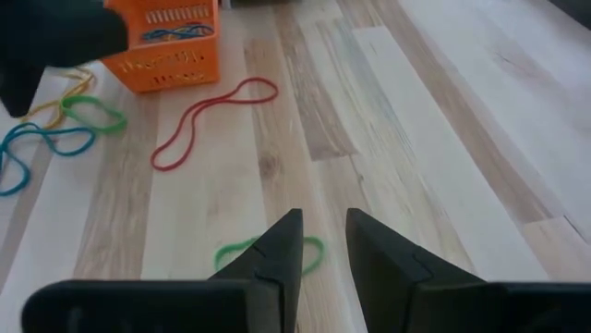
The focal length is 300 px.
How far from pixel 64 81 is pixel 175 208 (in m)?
0.22

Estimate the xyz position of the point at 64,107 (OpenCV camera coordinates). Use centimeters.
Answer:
(-23.0, -6.0, 29.2)

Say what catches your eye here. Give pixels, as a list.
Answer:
- small green band [314, 253]

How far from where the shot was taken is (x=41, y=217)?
22.6 cm

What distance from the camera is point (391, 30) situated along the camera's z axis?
0.36 meters

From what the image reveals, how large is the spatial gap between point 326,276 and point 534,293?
17.1 cm

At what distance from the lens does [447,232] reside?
212 millimetres

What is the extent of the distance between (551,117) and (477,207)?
0.14m

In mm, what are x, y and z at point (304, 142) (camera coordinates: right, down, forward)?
(6, -23, 262)

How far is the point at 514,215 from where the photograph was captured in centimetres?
21.8

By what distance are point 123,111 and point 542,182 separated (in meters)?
0.37

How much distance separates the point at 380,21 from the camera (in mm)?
371

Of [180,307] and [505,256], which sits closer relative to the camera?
[180,307]

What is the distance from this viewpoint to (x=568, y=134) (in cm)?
26.0

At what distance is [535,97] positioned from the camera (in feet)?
0.94

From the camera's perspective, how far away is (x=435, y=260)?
0.07 m

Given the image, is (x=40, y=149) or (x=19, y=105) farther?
(x=40, y=149)

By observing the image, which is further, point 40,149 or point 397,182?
point 40,149
